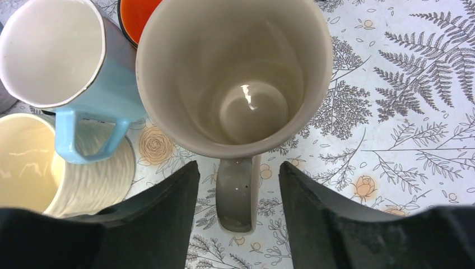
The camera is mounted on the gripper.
If a level laser beam moves upward across the image from its bottom, which of the cream mug located at (101, 183) or the light blue mug located at (68, 52) does it cross first? the cream mug
For a grab at the centre of this view, which way would the grab be too far relative to the cream mug located at (101, 183), left or right? right
Suppose the robot wants the cream mug located at (101, 183) to leave its view as fast as possible. Should it rotate the camera left or right? right
